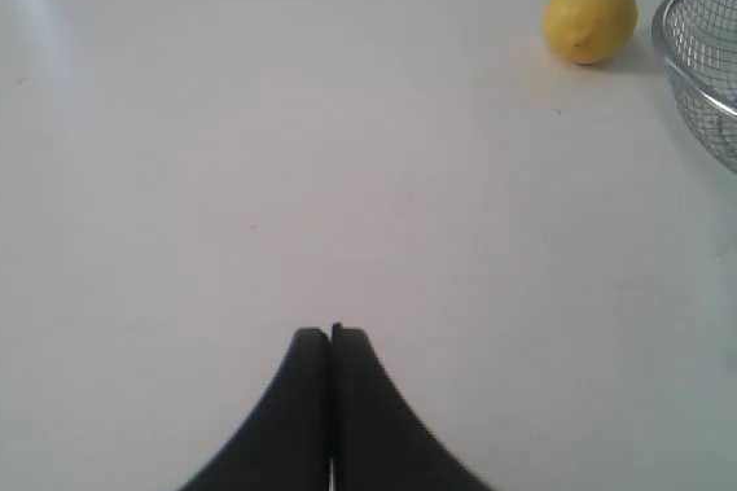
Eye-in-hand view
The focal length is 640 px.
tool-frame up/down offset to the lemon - Up by 44 mm.
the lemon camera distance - 370 mm.
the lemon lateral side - Right.
